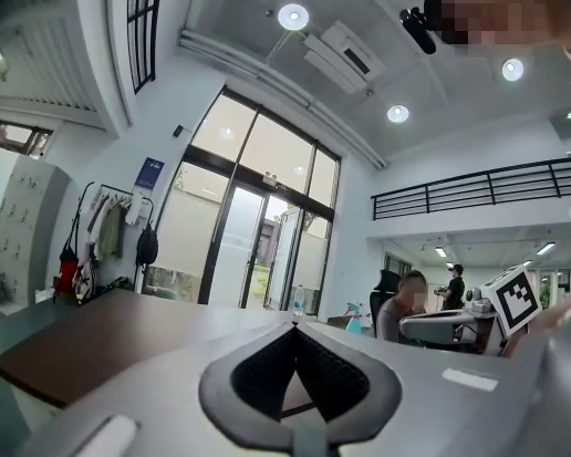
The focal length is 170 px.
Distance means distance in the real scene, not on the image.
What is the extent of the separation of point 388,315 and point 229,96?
4359mm

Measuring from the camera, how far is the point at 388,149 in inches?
171.37

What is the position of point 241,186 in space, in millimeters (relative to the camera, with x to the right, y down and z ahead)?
(-797, -773, 3001)

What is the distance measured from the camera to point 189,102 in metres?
2.316

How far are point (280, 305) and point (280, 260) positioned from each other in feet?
3.206

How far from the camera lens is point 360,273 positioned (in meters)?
4.071

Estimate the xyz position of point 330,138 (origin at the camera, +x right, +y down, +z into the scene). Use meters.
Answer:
(1.126, -2.333, 3.999)

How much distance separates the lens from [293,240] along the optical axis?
3428 millimetres

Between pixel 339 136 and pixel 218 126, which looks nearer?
pixel 218 126

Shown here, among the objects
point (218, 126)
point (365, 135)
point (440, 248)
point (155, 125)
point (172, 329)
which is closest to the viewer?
point (172, 329)

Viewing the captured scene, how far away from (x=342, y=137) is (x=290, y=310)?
4.481m

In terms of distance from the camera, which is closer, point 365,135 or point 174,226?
point 174,226

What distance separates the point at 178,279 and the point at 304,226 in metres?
2.624

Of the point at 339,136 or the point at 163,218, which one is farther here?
the point at 339,136

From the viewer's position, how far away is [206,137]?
2.726 m

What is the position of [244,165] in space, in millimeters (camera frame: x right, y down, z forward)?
(-777, -1186, 3037)

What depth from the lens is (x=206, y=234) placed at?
8.560ft

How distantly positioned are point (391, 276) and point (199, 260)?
260.4cm

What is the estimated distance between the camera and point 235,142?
3001mm

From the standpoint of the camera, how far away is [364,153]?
4389 millimetres

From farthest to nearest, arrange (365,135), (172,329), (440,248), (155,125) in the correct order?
(365,135)
(440,248)
(155,125)
(172,329)

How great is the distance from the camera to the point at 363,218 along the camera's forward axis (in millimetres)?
4347

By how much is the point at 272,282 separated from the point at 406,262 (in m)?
5.618
